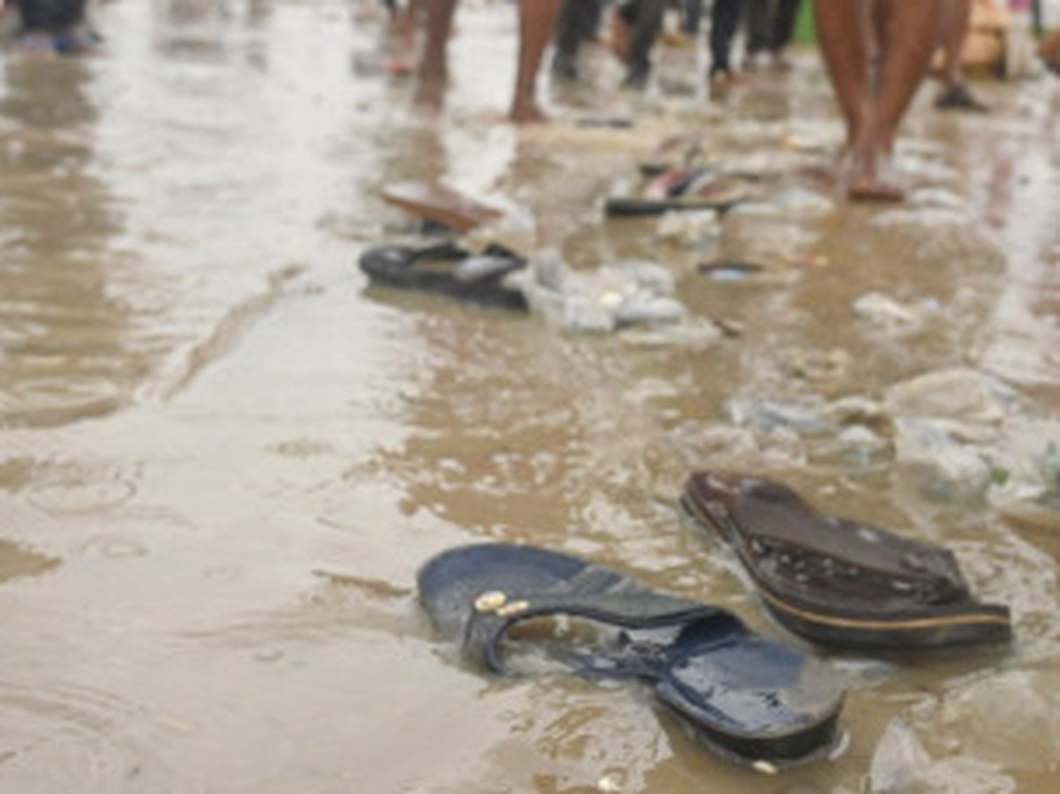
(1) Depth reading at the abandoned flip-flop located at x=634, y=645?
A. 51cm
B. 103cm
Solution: B. 103cm
